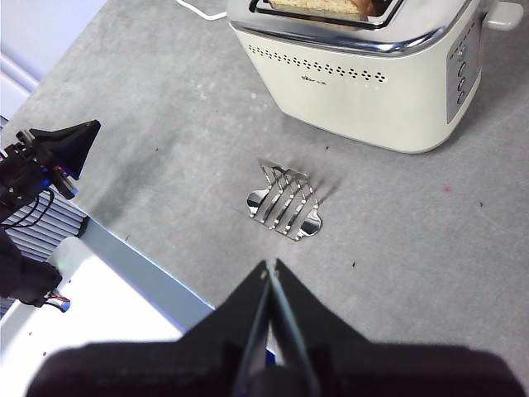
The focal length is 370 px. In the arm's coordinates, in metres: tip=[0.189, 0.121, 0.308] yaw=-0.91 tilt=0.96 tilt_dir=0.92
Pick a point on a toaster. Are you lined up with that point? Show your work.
Toaster: at (386, 78)
Where the gripper would land if lowered vertically: (371, 378)
Gap right in the picture ≈ 0.059 m
Gap up in the picture ≈ 0.228 m
Picture right, in the arm's axes = (cos(yaw), sin(yaw)) = (cos(-0.91), sin(-0.91)) = (0.614, -0.790)
Picture up, in the arm's axes = (-sin(yaw), cos(yaw)) = (0.790, 0.614)
Move = gap right × picture right + gap up × picture up = 0.059 × (0.614, -0.790) + 0.228 × (0.790, 0.614) = (0.216, 0.093) m
Target = tip + move = (0.189, 0.121) + (0.216, 0.093) = (0.405, 0.214) m
Distance to move = √(0.216² + 0.093²) = 0.235 m
Lined up (within 0.02 m)? 0.235 ≥ 0.02, so no
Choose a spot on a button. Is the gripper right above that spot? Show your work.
Button: at (461, 53)
Where the gripper would land if lowered vertically: (371, 378)
Gap right in the picture ≈ 0.126 m
Gap up in the picture ≈ 0.249 m
Picture right, in the arm's axes = (cos(yaw), sin(yaw)) = (cos(-0.91), sin(-0.91)) = (0.614, -0.790)
Picture up, in the arm's axes = (-sin(yaw), cos(yaw)) = (0.790, 0.614)
Move = gap right × picture right + gap up × picture up = 0.126 × (0.614, -0.790) + 0.249 × (0.790, 0.614) = (0.274, 0.053) m
Target = tip + move = (0.189, 0.121) + (0.274, 0.053) = (0.463, 0.174) m
Distance to move = √(0.274² + 0.053²) = 0.279 m
Lined up (within 0.02 m)? 0.279 ≥ 0.02, so no
